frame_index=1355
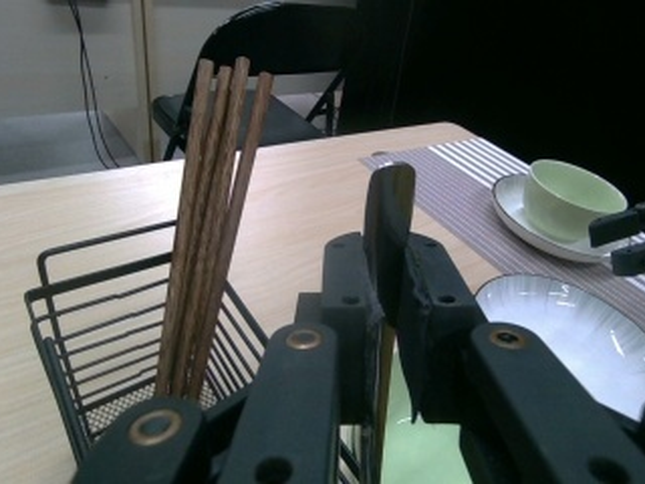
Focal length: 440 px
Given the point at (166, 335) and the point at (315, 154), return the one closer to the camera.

The point at (166, 335).

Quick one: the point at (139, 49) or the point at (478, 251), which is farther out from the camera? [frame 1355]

The point at (139, 49).

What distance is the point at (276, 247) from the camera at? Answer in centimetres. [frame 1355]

45.1cm.

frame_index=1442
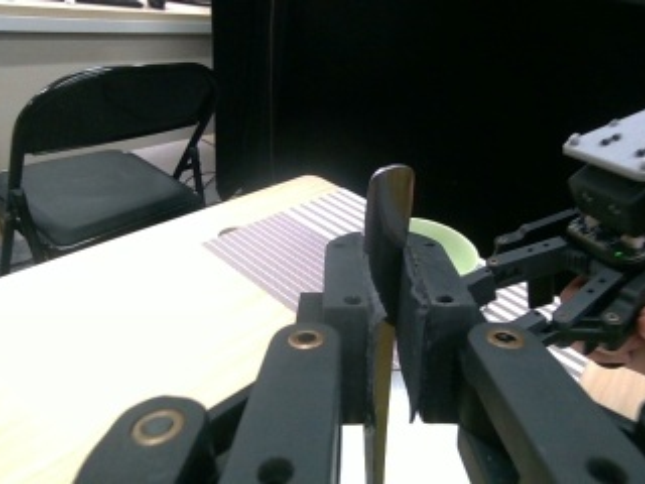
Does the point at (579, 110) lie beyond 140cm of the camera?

No.

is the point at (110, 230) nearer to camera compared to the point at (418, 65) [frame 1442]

Yes.

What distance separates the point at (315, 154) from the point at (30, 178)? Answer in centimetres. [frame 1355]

133.5cm.

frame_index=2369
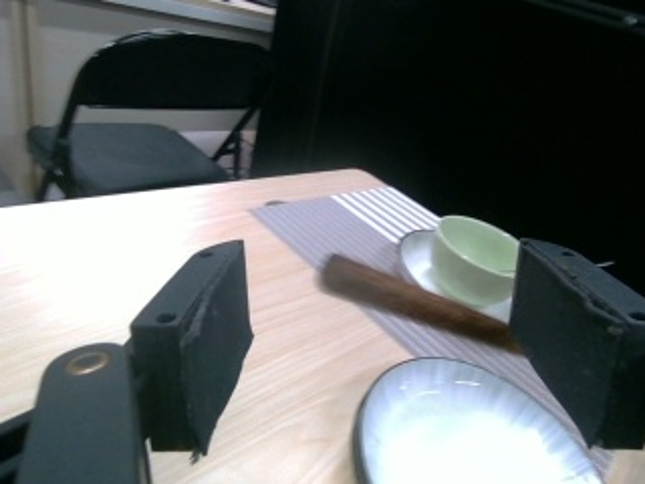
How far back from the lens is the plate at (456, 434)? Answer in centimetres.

32.9cm.

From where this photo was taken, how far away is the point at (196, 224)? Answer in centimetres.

49.7cm.

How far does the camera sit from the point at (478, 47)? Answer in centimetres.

124.8cm.

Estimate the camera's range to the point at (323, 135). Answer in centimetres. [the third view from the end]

122.9cm.

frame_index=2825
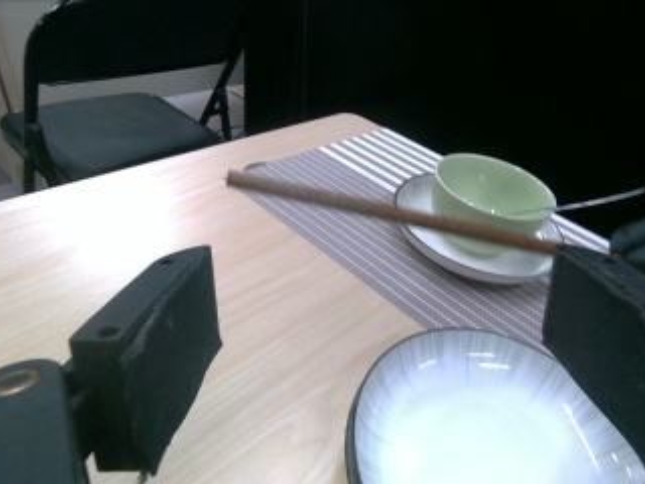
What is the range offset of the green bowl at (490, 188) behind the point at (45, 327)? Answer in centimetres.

15.9cm.

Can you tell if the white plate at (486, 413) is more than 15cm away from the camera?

Yes.

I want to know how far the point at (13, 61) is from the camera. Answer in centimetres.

125.9cm.

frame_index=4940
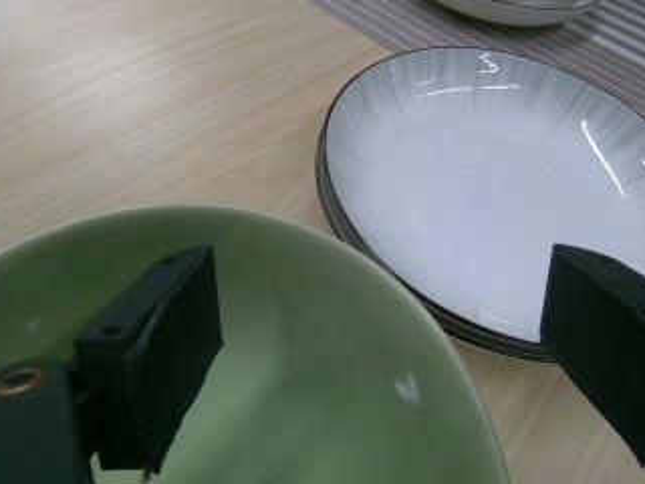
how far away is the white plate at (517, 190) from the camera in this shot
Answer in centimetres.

22.2cm.

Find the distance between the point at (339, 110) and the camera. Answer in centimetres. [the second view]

151.6cm.

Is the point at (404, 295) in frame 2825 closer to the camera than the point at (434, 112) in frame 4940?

No.

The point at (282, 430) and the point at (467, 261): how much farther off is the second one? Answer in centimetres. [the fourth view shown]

14.9cm.

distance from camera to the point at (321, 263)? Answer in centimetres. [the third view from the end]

50.1cm.

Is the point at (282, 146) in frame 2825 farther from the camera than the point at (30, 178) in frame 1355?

No.

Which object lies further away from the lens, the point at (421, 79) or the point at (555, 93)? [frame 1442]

The point at (421, 79).

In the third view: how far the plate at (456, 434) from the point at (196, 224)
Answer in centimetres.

34.0cm.

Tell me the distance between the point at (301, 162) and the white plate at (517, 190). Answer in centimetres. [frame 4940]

11.4cm.

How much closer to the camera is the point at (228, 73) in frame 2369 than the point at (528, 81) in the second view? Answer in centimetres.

17.5cm.

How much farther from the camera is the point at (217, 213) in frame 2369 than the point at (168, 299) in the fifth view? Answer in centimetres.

45.5cm.

